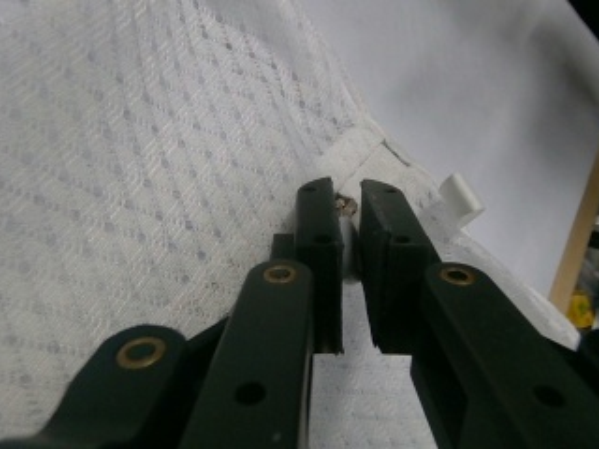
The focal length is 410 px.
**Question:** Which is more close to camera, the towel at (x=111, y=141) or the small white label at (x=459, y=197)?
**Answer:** towel

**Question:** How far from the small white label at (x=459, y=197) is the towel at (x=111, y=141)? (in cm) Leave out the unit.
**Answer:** 10

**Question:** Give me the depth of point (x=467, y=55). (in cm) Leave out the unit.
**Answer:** 18

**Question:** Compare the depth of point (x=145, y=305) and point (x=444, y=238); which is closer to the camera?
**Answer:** point (x=145, y=305)

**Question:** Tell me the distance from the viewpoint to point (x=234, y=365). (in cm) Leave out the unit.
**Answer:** 6

